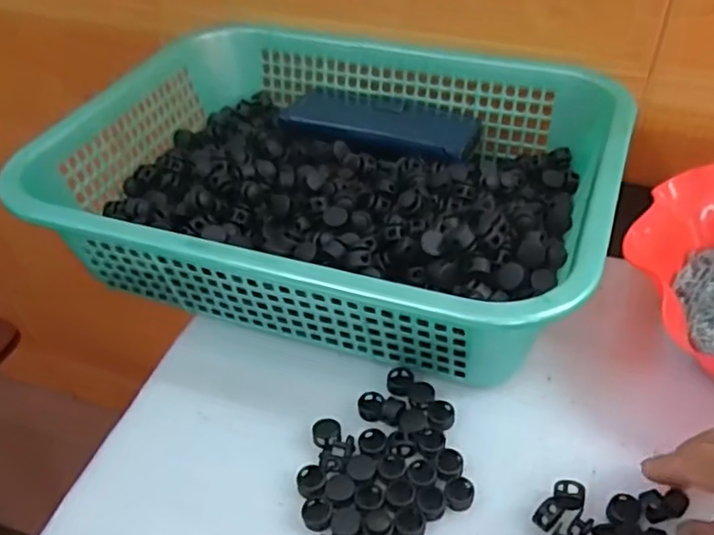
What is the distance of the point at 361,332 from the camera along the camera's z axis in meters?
0.41

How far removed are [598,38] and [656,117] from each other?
3.35 inches

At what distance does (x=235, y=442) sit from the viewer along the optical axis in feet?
1.35

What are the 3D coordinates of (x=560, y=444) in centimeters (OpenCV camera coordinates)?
(12.3, 10.7, 39.4)

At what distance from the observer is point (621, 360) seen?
0.44 m

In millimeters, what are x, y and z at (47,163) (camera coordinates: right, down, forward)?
(-215, -72, 485)

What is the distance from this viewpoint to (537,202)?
1.607 ft

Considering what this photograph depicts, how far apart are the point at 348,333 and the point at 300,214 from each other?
0.348ft

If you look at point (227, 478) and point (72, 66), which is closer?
point (227, 478)

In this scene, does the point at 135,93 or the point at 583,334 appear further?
the point at 135,93

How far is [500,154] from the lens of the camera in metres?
0.58

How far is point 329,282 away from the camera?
388mm

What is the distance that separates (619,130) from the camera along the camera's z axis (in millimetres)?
461

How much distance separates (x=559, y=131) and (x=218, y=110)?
12.23 inches

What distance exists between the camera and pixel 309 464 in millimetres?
391

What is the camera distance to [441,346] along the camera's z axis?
394mm

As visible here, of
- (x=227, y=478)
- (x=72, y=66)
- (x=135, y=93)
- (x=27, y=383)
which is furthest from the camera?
(x=27, y=383)

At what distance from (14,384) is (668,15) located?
1302 millimetres

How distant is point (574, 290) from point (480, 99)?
27.6 centimetres

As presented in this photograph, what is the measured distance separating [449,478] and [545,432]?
2.82 inches

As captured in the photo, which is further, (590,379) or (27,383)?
(27,383)

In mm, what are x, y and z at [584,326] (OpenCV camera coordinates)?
(160, 42, 458)

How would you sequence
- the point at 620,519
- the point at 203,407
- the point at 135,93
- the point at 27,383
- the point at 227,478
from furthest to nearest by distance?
the point at 27,383, the point at 135,93, the point at 203,407, the point at 227,478, the point at 620,519
